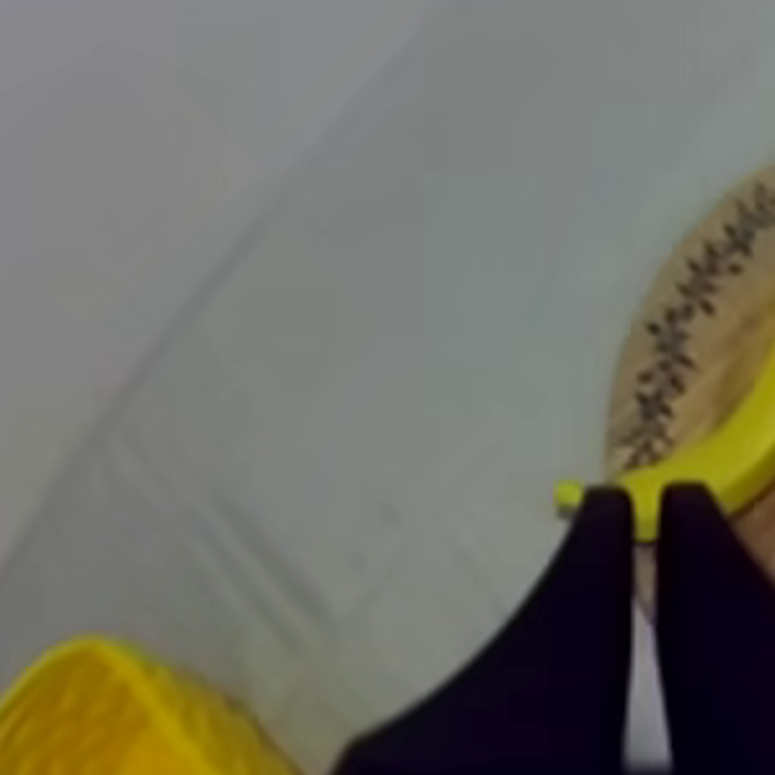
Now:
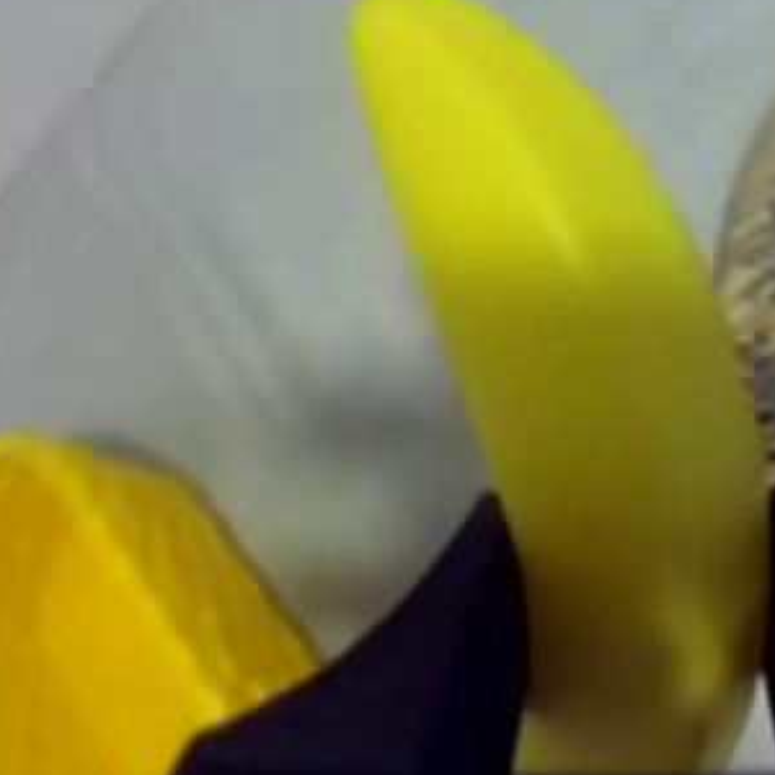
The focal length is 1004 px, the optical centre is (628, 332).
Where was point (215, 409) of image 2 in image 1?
[249, 631]
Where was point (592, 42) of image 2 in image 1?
[496, 309]
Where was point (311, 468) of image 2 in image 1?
[328, 665]
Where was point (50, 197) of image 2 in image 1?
[102, 488]
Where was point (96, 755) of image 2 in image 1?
out of view
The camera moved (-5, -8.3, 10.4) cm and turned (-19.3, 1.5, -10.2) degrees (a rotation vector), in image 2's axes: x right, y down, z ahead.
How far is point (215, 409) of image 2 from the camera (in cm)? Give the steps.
In image 1: (249, 631)
Lens distortion: too large to triangulate
Depth ≈ 41.1 cm
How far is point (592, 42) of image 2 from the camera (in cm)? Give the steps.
In image 1: (496, 309)
Lens distortion: too large to triangulate
Depth ≈ 38.5 cm
